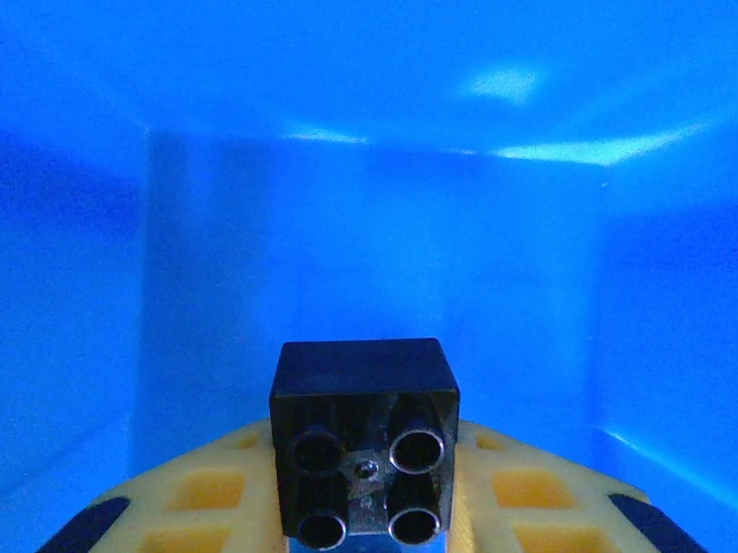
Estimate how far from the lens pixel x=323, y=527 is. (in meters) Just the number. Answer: 0.080
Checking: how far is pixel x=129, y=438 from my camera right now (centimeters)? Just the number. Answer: 11.7
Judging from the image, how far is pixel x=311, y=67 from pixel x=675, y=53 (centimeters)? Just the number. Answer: 6.5
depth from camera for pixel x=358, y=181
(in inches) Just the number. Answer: 4.7
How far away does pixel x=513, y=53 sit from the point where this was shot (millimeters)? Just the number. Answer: 80
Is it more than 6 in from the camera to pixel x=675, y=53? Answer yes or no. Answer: no
